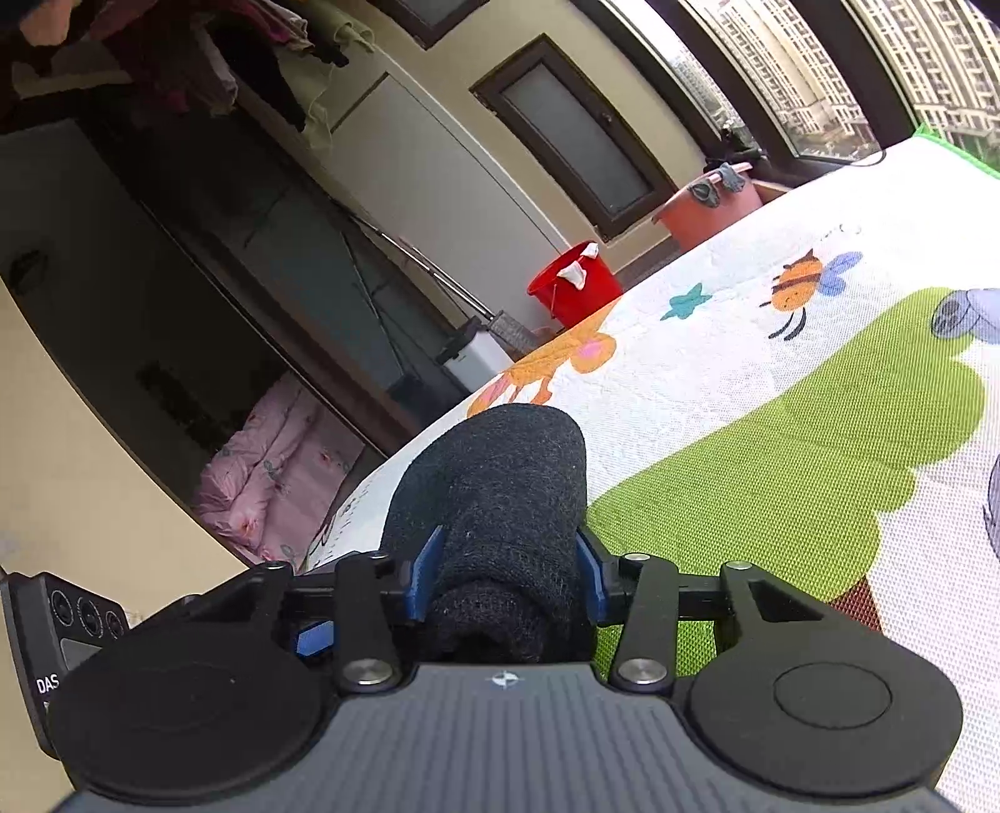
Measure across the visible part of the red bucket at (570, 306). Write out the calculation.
Actual size ~ 29.6 cm
Opposite edges: (544, 306), (606, 265)
Size in pixels = sqrt((606 - 544)**2 + (306 - 265)**2) = 74 px
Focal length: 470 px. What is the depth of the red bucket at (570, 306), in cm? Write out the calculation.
Depth = focal length * actual size / size in pixels = 470 * 29.6 / 74 = 188.0 cm
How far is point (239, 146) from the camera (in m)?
1.742
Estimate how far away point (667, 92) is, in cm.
156.8
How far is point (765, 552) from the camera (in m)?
0.137
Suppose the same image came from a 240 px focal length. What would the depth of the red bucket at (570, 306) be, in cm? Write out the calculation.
Depth = focal length * actual size / size in pixels = 240 * 29.6 / 74 = 96.0 cm
